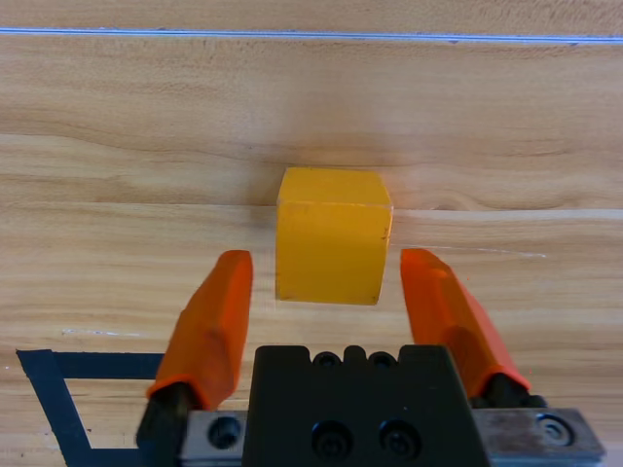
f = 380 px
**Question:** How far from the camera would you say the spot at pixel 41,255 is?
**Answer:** 17.8 cm

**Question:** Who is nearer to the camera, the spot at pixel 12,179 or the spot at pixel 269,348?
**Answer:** The spot at pixel 269,348

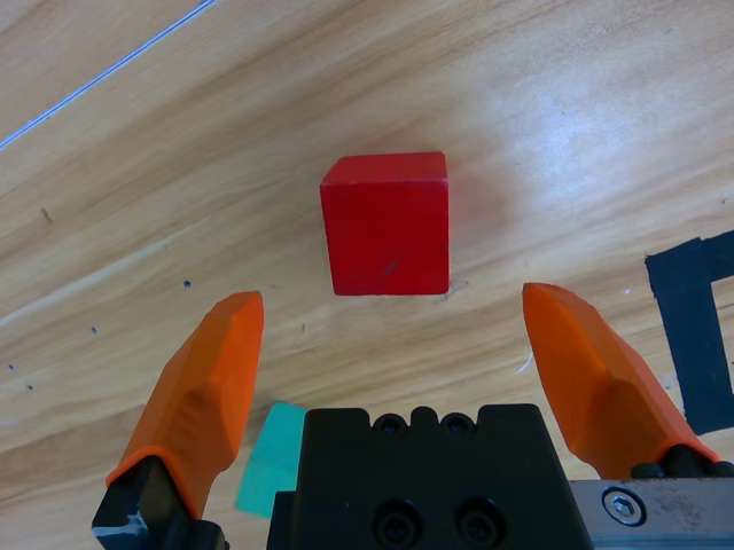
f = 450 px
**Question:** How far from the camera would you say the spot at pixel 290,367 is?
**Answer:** 22.9 cm

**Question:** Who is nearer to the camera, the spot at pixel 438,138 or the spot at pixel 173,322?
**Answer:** The spot at pixel 438,138

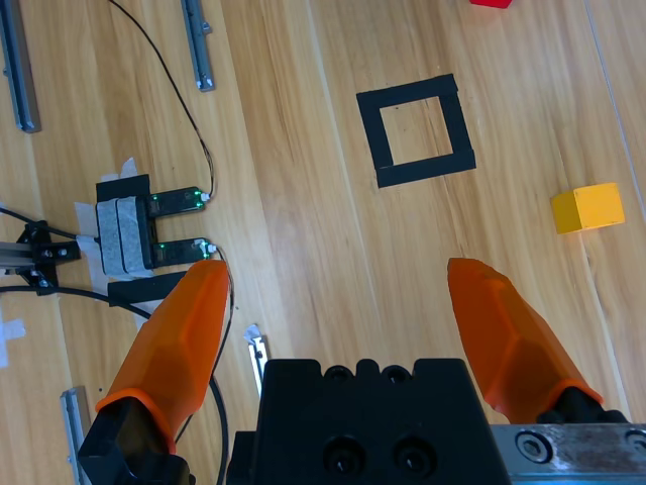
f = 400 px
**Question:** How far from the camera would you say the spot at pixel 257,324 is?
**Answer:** 39.5 cm

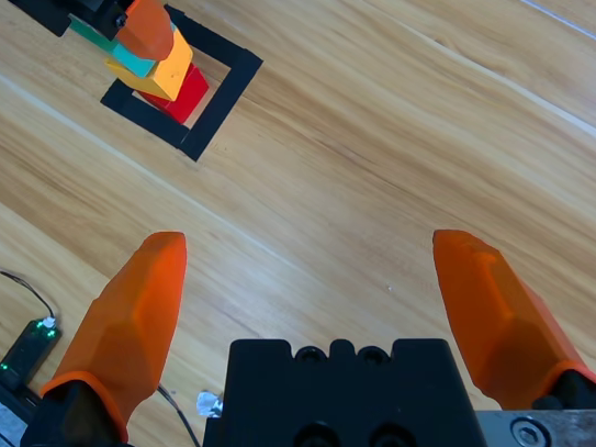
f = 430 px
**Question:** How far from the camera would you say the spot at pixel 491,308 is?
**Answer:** 10.9 cm

